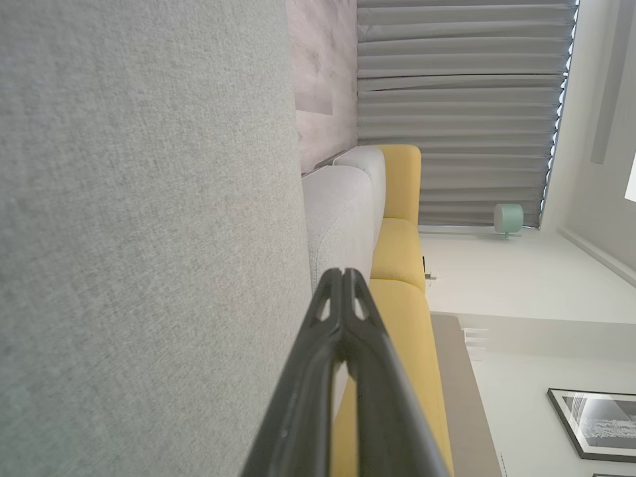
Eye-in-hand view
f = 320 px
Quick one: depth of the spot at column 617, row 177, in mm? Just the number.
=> 2499
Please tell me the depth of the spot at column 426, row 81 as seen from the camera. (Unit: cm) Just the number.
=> 318.1
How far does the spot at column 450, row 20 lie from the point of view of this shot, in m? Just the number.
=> 2.975
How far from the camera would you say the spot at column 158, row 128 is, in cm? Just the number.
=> 15.3
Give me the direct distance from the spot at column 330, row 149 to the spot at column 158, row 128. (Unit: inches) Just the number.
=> 82.7
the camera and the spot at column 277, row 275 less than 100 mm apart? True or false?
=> False
